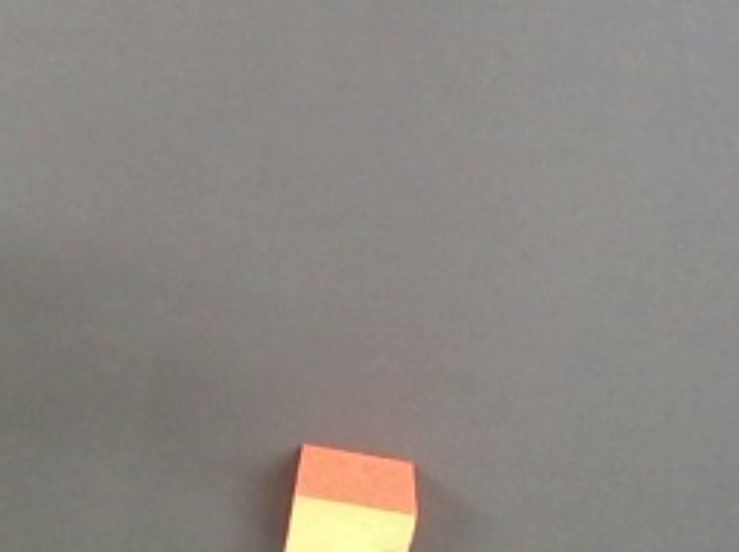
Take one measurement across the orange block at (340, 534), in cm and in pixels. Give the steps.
Real span ≈ 5.8 cm
Edges: (291, 526), (409, 546)
Span in pixels = √((409 - 291)² + (546 - 526)²) = 120 px
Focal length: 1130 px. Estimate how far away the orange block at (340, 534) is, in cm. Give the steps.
Distance = focal length × real span / span in pixels = 1130 × 5.8 / 120 = 54.6 cm
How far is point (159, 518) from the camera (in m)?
0.626
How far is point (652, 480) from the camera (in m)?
0.592
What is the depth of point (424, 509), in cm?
60.8
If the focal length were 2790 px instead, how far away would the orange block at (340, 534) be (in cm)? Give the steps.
Distance = focal length × real span / span in pixels = 2790 × 5.8 / 120 = 134.8 cm
